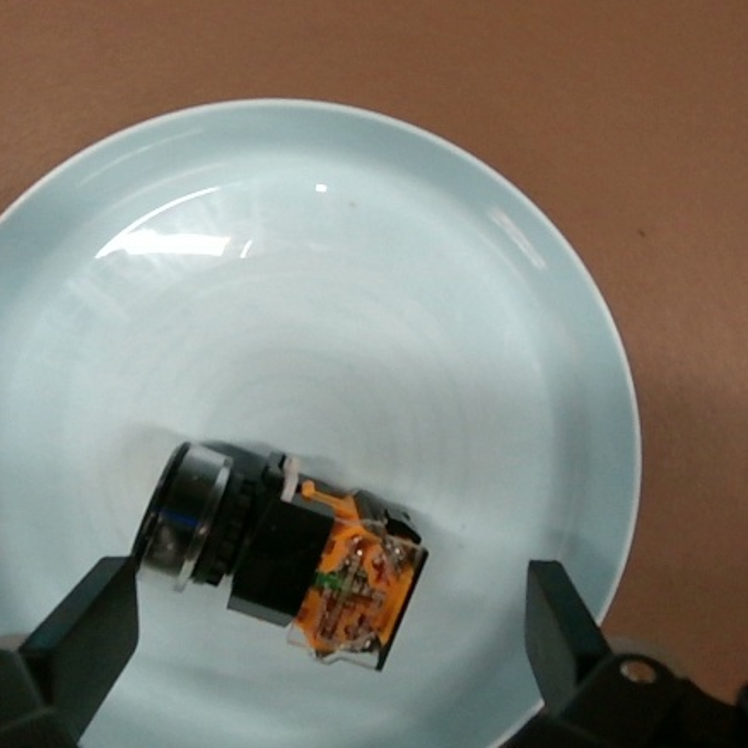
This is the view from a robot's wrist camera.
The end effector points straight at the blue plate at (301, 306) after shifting 0.4 inches to the left and 2.8 inches up.
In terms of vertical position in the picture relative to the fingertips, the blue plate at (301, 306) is further up.
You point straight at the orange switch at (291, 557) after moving 0.3 inches to the left and 0.5 inches up.
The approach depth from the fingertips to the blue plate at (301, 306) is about 0.9 inches.
